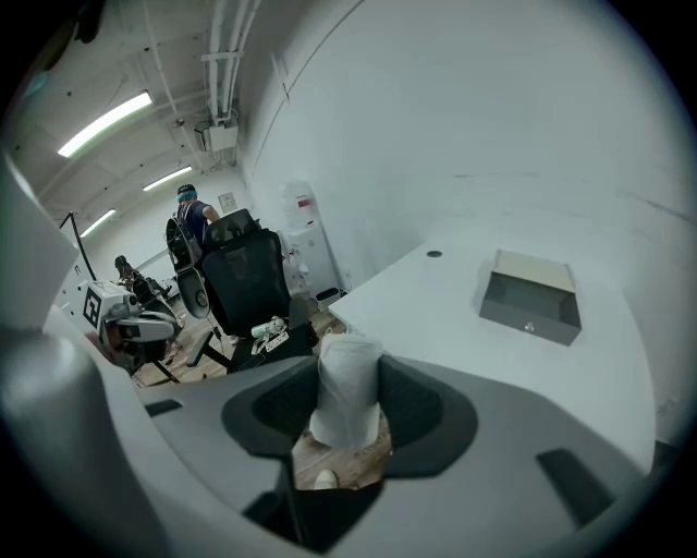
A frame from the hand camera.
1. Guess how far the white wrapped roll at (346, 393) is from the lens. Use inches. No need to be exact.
4 in
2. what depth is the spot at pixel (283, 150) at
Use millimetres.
1401 mm
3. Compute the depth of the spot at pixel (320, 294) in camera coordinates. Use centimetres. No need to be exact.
165 cm
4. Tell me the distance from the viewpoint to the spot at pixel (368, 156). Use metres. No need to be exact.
0.77 m
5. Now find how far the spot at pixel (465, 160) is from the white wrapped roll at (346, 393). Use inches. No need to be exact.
30 in
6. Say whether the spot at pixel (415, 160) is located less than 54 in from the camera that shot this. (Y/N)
Y
